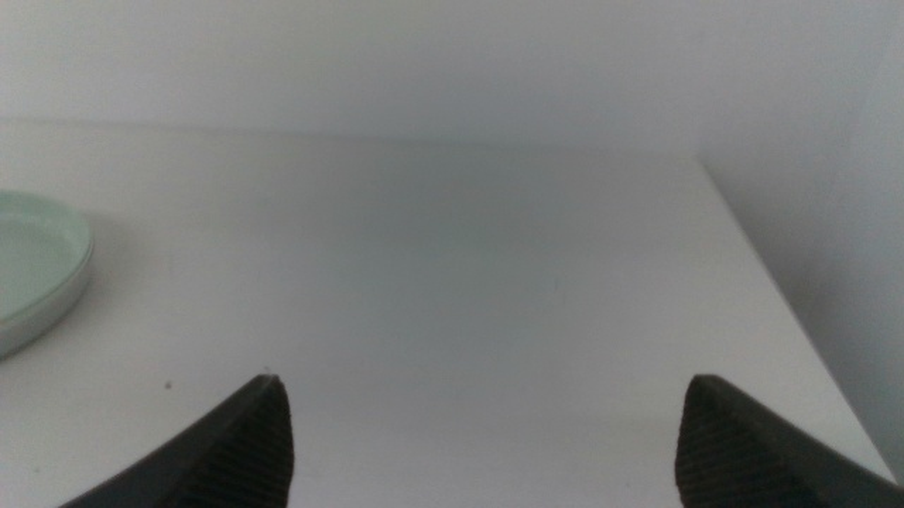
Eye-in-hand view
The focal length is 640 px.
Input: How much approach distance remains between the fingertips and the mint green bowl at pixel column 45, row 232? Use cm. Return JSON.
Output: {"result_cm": 31.6}
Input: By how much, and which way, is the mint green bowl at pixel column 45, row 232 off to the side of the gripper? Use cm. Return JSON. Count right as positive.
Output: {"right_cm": -28.6}
